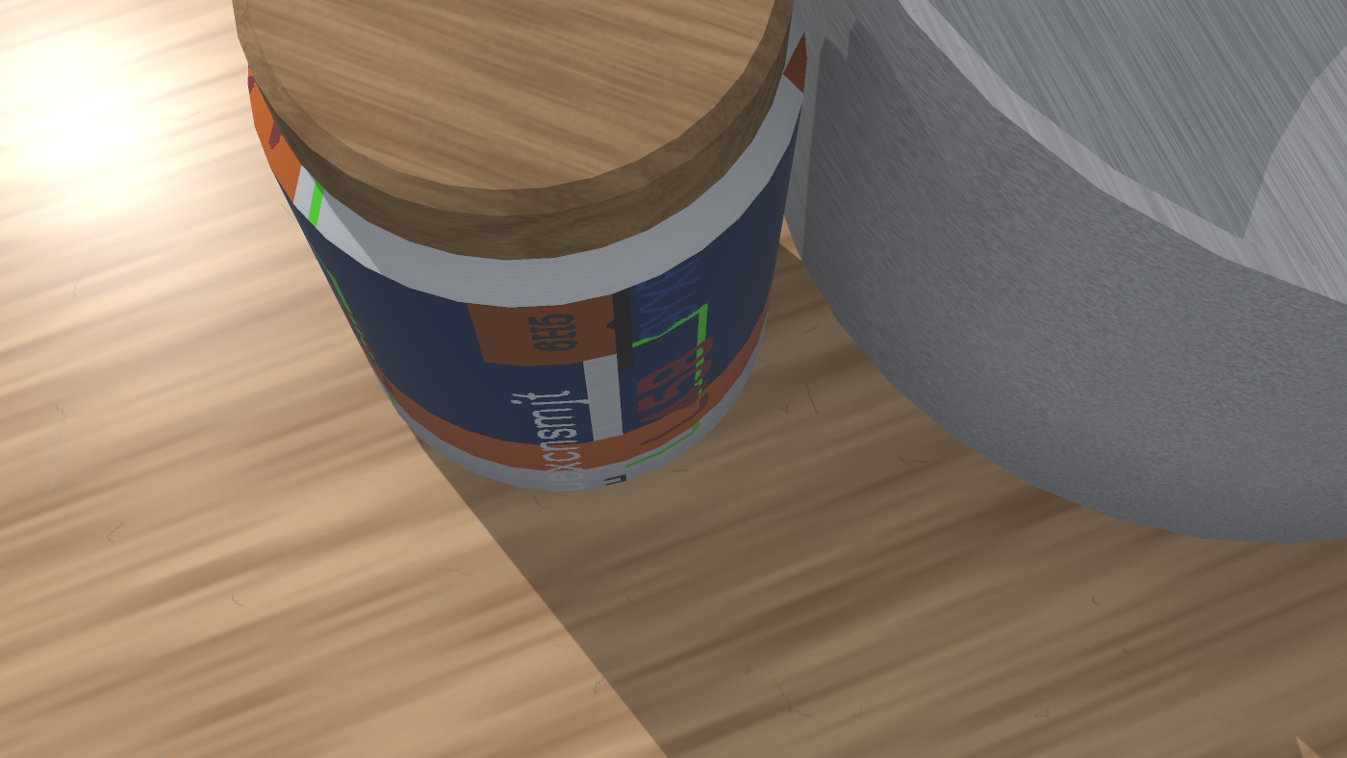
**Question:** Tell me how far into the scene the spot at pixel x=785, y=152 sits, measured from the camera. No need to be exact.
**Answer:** Judging by eye, the spot at pixel x=785, y=152 is 7 in from the camera.

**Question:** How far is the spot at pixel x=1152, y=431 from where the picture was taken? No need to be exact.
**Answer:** Along the camera's viewing axis, the spot at pixel x=1152, y=431 is 8 in out.

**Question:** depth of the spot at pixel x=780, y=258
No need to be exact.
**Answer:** From the lens, the spot at pixel x=780, y=258 is about 11 in away.

